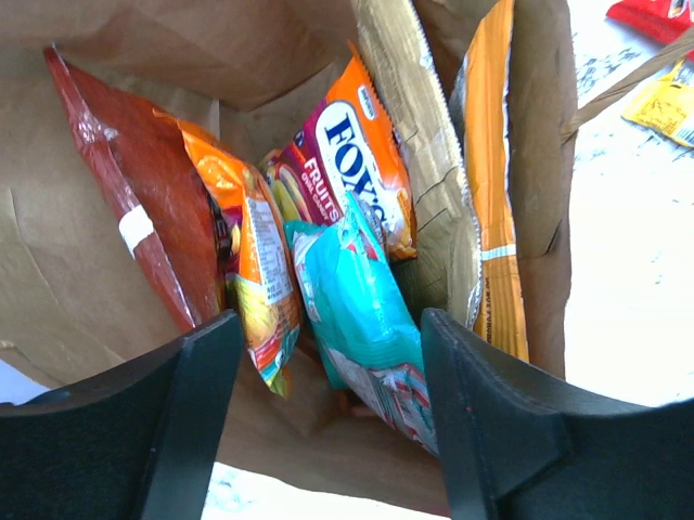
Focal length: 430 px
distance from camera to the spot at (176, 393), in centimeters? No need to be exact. 9 centimetres
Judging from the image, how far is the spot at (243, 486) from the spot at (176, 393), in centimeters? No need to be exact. 36 centimetres
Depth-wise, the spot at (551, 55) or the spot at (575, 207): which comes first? the spot at (551, 55)
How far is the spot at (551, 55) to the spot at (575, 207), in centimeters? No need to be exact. 28 centimetres
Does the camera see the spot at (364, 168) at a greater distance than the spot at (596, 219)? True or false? false
